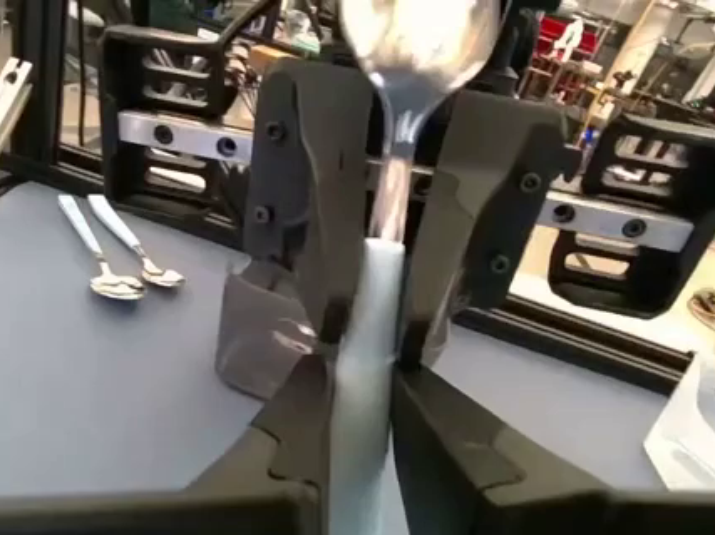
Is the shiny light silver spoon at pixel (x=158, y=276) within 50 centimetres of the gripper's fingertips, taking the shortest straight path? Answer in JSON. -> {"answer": true}
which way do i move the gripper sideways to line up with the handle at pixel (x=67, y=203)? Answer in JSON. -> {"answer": "left"}
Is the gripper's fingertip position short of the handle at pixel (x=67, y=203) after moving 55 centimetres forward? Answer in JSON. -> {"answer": false}
